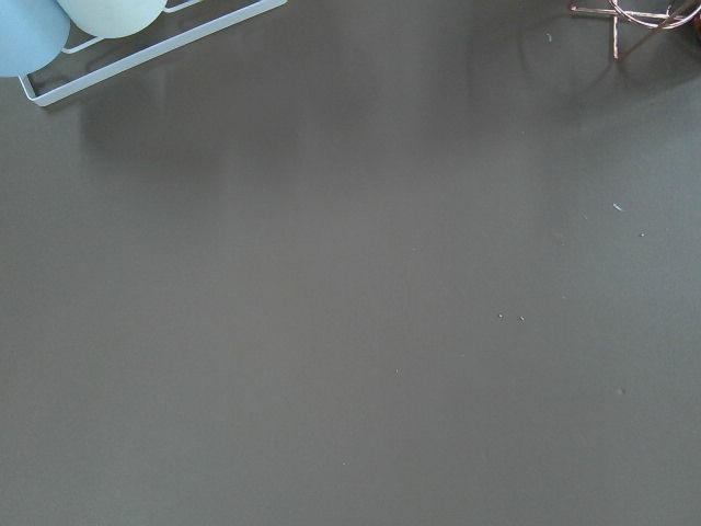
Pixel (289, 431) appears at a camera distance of 401 mm.
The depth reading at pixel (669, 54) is 433 mm.
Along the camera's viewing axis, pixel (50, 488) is 393 mm out.
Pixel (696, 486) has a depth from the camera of 405 mm.
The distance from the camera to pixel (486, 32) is 429 mm.
